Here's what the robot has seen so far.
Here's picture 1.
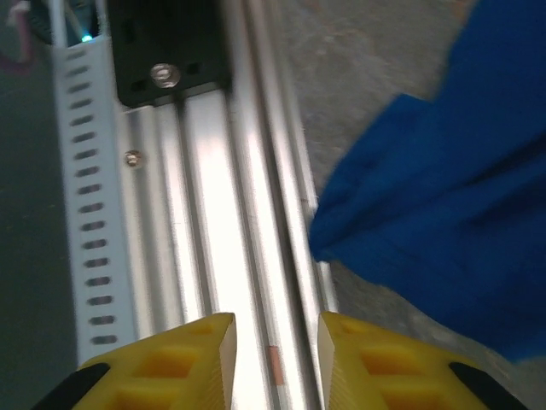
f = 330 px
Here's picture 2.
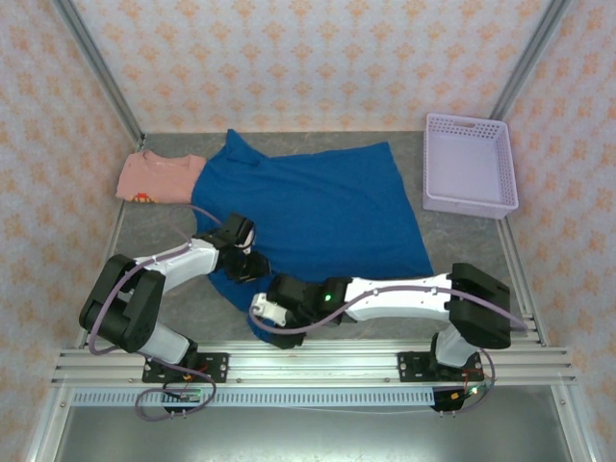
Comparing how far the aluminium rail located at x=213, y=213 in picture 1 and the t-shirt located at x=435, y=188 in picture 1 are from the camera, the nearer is the t-shirt.
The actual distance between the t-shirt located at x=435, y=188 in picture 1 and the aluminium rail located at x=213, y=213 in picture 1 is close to 10.9 cm.
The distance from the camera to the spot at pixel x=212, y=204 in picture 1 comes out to 17.9 cm.
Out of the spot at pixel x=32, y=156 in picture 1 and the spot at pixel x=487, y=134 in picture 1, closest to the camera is the spot at pixel x=487, y=134 in picture 1.
